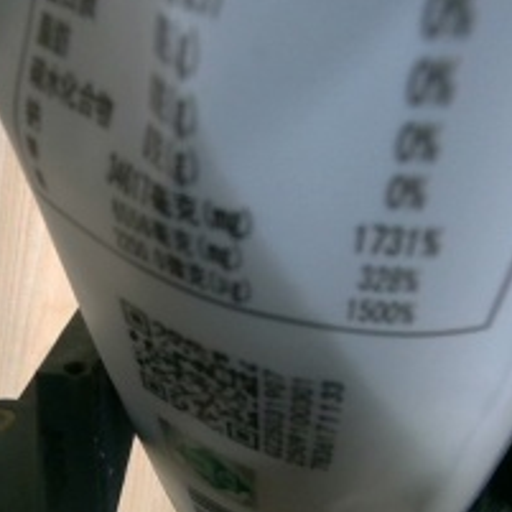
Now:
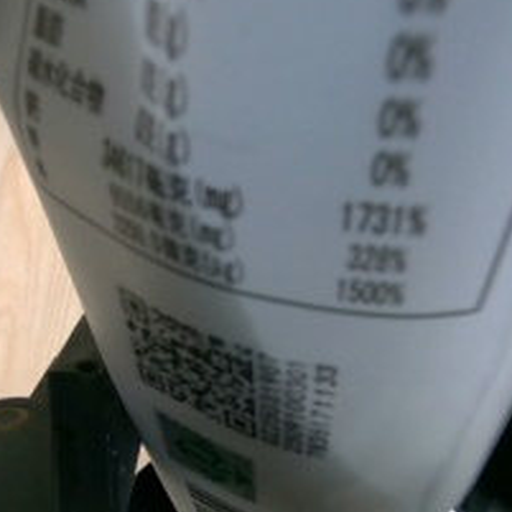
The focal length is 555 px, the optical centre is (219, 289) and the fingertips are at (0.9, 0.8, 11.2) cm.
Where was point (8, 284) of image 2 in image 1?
[67, 306]
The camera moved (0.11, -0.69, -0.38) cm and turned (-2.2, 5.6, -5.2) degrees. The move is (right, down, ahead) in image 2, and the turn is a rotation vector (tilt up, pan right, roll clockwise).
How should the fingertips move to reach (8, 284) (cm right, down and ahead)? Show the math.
Match in image 1: (67, 306)
Lens distortion: small
Without the rotation = (67, 306) rotated by (2.2, -5.6, 5.2) degrees = (7, 268)
Disparity in y = 268 - 284 = -16 px
Pixels from centre = 268 - 289 = -21 px
Depth = (focal length · move down - pixels from centre · move ahead) / disparity = (555 · (-0.69) - (-21) · (-0.38)) / (-16) = (-382.95 - 7.98) / (-16) = -390.93 / (-16) = 24.4 cm
Right of the camera = (x - centre x) · depth / focal length = (8 - 219) · 24.4 / 555 = -9.3 cm
Down from the camera = (y - centre y) · depth / focal length = (284 - 289) · 24.4 / 555 = -0.2 cm
From the fingertips = (right, down, depth) - fingertips = (-9.3, -0.2, 24.4) - (0.9, 0.8, 11.2) = (-10.2, -1.0, 13.2) cm
Between the fingers? no
